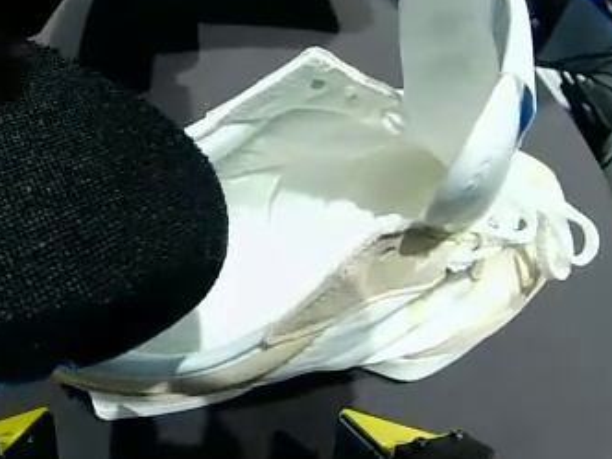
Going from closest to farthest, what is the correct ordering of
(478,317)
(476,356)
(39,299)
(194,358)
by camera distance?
1. (39,299)
2. (194,358)
3. (478,317)
4. (476,356)

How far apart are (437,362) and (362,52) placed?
240mm

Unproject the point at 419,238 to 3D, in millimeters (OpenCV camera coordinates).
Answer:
(30, 2, 98)

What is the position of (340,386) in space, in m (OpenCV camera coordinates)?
(0.019, 0.076, 0.183)

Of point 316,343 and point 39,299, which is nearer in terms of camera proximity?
point 39,299

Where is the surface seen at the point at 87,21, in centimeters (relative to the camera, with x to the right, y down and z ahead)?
(-18.6, -20.4, 28.5)

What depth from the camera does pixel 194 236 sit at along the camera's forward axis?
72 millimetres

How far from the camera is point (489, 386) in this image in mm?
195

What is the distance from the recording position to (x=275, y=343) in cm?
10.1

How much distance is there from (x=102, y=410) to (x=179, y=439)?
1.58 inches

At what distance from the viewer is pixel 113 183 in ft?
0.202

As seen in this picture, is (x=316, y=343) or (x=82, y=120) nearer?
(x=82, y=120)

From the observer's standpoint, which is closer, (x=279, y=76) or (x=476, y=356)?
(x=279, y=76)

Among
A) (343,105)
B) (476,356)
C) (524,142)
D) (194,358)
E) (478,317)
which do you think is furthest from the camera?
(524,142)

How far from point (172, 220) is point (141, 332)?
0.072 feet

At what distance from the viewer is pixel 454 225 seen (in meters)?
0.100

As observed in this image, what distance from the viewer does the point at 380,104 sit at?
5.04 inches

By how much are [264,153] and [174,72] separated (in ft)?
0.552

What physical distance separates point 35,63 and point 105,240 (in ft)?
0.137

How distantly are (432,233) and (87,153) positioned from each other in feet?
0.269

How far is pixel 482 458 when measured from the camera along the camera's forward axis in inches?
2.79

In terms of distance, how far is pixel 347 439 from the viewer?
0.332 ft

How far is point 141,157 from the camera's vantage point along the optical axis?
6.9 cm
